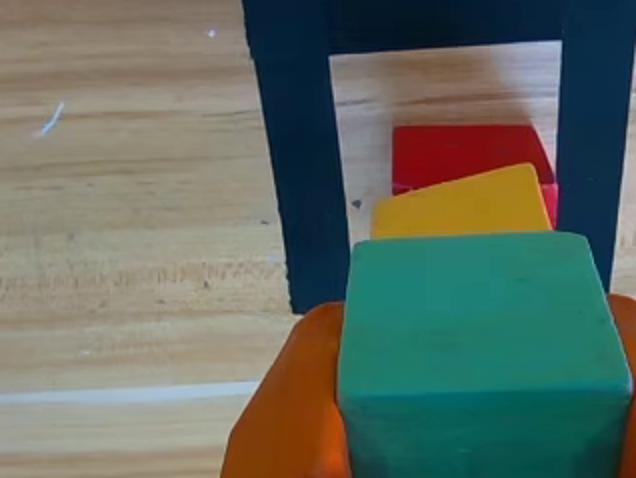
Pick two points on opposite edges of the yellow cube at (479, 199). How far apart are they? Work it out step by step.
Actual size ≈ 3.7 cm
Opposite edges: (376, 208), (542, 195)
Apparent size = √((542 - 376)² + (208 - 195)²) = 167 px
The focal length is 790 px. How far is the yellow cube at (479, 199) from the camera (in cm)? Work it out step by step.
Distance = focal length × actual size / apparent size = 790 × 3.7 / 167 = 17.5 cm
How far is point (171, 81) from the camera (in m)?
0.211
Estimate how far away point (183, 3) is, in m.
0.201
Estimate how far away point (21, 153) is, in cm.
22.1
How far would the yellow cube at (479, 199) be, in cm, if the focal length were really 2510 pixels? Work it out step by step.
Distance = focal length × actual size / apparent size = 2510 × 3.7 / 167 = 55.6 cm
